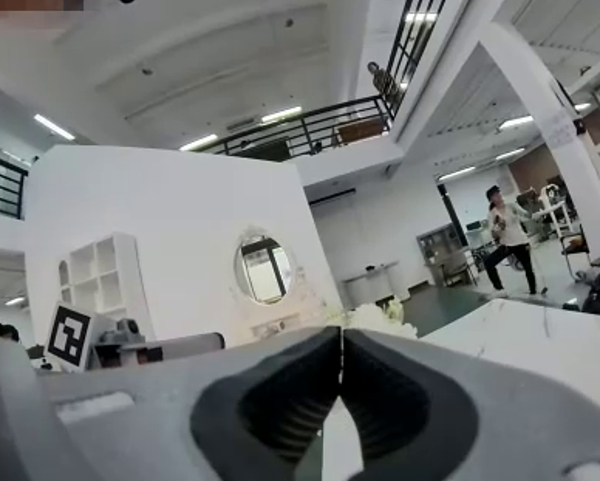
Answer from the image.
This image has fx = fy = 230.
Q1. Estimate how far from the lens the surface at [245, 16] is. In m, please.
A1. 3.981 m

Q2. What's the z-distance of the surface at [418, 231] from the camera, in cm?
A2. 468.1 cm

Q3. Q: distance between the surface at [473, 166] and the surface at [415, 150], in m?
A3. 2.790 m

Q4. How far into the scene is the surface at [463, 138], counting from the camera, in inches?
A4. 149.3 in

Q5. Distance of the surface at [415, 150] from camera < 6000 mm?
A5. yes

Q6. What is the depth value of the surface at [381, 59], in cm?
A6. 570.3 cm

